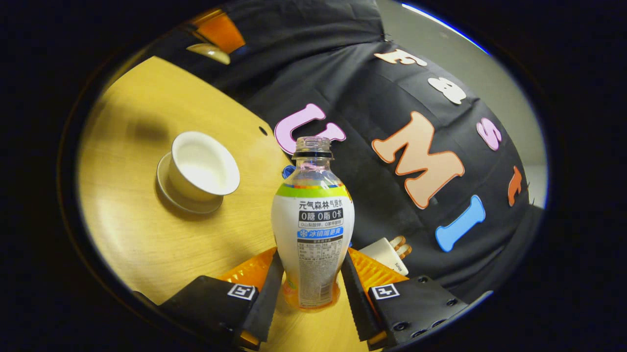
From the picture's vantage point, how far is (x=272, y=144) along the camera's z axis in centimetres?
71.4

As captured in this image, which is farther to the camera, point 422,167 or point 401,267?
point 422,167

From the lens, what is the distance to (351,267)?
0.316 feet

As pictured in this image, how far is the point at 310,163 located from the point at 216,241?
0.184 m

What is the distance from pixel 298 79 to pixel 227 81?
1.398 ft

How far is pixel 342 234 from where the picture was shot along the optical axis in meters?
0.094

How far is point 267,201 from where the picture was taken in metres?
0.374

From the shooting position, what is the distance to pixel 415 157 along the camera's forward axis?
0.598m

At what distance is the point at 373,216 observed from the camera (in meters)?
0.656

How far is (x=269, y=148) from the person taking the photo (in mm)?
638

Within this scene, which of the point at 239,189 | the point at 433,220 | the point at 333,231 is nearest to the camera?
the point at 333,231

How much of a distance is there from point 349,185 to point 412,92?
0.721 metres

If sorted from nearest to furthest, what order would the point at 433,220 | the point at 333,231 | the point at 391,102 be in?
the point at 333,231 → the point at 433,220 → the point at 391,102

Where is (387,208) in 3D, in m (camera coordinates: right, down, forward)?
(0.329, 0.145, 0.637)

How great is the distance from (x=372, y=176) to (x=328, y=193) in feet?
2.085

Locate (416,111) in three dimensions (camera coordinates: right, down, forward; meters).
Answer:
(0.528, -0.401, 0.609)

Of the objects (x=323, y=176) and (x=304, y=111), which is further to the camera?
(x=304, y=111)

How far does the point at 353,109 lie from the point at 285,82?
17.84 inches

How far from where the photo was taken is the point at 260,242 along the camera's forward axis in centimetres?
25.0

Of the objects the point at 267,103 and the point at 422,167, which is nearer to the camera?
the point at 422,167

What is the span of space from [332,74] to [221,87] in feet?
2.275

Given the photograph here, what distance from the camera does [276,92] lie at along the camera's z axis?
2.540 feet

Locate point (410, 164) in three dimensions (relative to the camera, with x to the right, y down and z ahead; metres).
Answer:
(0.431, -0.081, 0.607)
